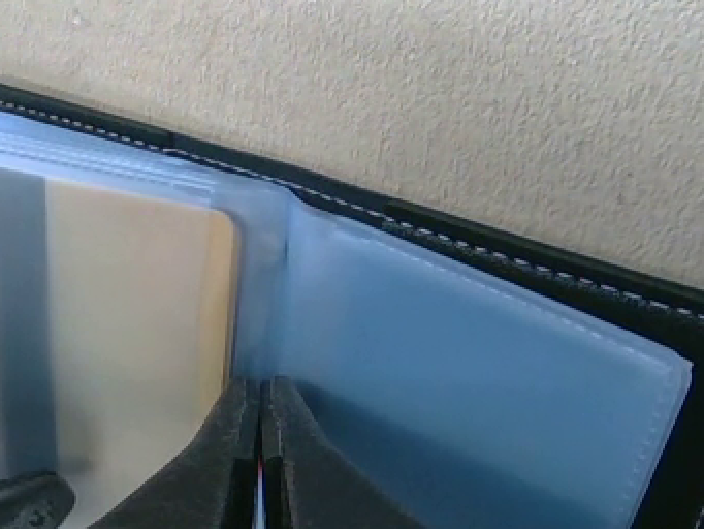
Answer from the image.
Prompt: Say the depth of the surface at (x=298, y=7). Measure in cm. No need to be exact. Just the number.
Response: 13

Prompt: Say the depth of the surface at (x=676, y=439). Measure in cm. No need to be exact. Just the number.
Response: 11

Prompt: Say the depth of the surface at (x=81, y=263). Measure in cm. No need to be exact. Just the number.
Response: 14

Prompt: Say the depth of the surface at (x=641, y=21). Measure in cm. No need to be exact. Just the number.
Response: 11

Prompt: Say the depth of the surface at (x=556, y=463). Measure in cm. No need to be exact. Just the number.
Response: 12

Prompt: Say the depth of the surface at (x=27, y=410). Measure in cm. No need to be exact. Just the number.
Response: 16

